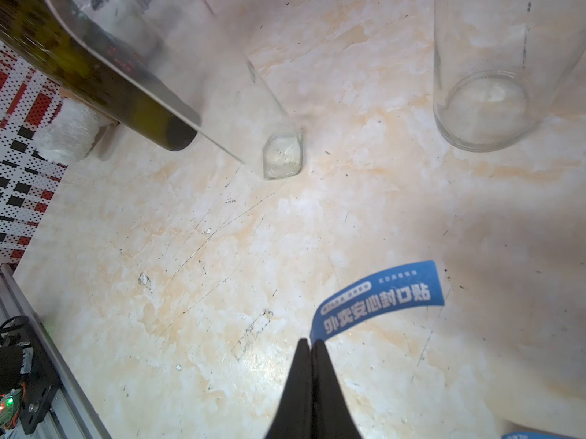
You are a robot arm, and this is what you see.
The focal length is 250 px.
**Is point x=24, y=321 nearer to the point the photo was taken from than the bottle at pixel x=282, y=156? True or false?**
false

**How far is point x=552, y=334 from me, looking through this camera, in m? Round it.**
approximately 0.15 m

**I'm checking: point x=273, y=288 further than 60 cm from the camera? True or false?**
false

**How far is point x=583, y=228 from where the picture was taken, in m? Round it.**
approximately 0.15 m

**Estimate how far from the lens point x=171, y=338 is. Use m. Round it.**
approximately 0.30 m

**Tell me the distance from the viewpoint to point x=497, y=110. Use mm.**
approximately 150 mm

